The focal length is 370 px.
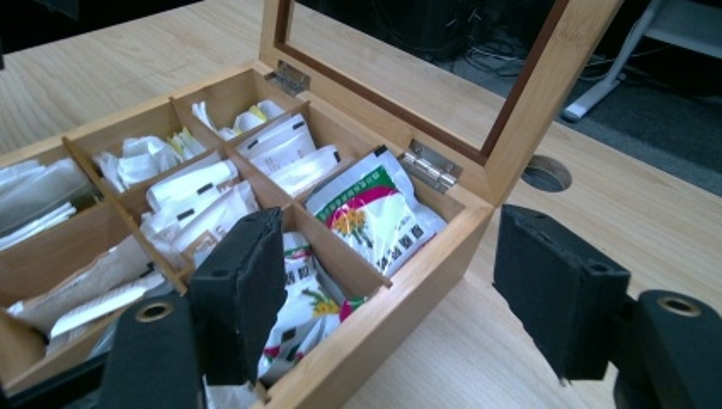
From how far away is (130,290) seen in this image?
18.8cm

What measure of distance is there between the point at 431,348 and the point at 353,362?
0.078m

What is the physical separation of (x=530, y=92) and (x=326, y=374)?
15.9cm

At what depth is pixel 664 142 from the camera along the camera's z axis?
1459mm

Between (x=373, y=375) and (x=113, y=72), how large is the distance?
43.7 cm

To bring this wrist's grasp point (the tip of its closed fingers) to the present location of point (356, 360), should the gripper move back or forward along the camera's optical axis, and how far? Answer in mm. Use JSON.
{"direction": "forward", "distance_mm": 60}

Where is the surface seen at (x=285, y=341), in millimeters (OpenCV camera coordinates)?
(-33, 61, 163)

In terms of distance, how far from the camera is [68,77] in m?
0.411

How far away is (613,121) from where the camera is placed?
1.539 m

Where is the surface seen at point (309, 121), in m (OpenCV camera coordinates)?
(-0.038, -0.061, 0.274)

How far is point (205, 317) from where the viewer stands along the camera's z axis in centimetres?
6.7

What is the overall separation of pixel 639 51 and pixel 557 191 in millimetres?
1866

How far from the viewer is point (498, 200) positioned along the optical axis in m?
0.208

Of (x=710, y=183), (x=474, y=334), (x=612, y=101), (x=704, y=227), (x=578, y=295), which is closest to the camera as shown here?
(x=578, y=295)

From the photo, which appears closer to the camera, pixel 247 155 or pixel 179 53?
pixel 247 155

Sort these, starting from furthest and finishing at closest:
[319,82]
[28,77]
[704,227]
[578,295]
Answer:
[28,77] > [704,227] > [319,82] > [578,295]

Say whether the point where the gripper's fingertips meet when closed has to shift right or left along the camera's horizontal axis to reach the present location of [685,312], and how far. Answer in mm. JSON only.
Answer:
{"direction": "right", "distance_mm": 42}

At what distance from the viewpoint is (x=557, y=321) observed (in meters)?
0.070

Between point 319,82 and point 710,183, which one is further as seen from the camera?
point 710,183

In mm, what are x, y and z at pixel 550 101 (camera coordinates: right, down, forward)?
(91, -49, 176)

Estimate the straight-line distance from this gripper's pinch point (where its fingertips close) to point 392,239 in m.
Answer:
0.104

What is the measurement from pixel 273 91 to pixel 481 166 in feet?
0.571

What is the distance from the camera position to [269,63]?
30.0 centimetres

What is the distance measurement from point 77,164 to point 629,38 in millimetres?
1949

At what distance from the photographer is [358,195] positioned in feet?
0.733

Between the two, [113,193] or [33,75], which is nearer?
[113,193]

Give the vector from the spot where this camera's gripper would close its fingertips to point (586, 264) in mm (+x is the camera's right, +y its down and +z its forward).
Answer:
(31, 4, -47)
